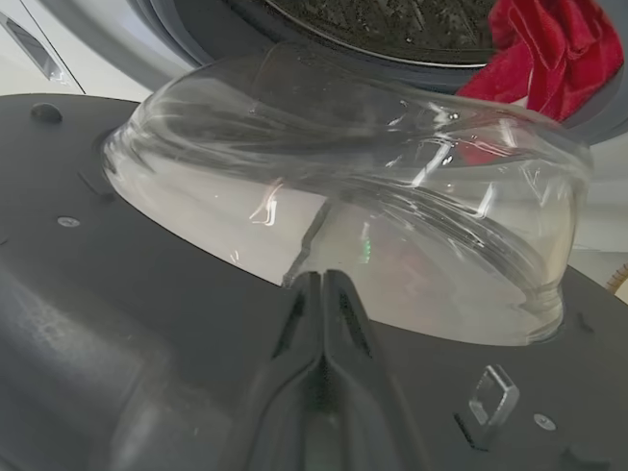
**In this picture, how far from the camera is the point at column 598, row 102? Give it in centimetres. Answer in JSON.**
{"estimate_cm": 28.0}

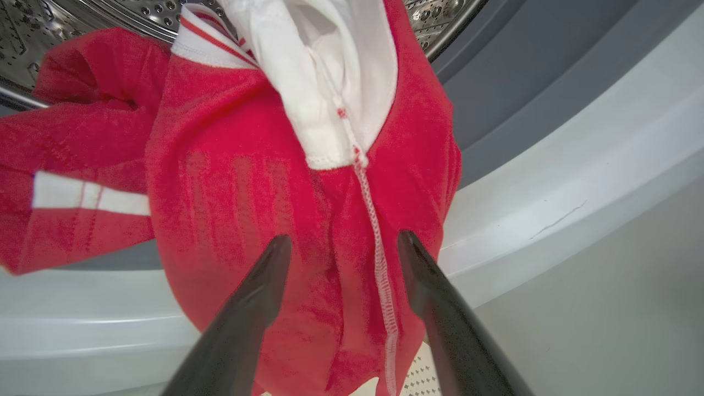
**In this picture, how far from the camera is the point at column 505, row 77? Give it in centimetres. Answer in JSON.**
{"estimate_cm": 10.6}

